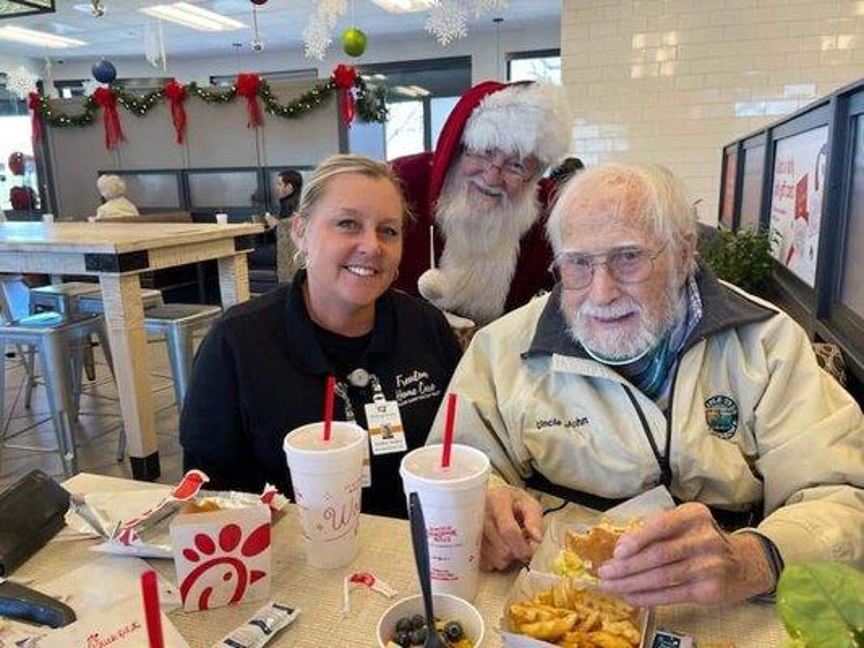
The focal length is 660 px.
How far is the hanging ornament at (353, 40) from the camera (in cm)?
676.6
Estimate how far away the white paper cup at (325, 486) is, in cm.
100.1
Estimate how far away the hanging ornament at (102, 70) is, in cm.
782.4
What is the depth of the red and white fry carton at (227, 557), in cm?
93.6
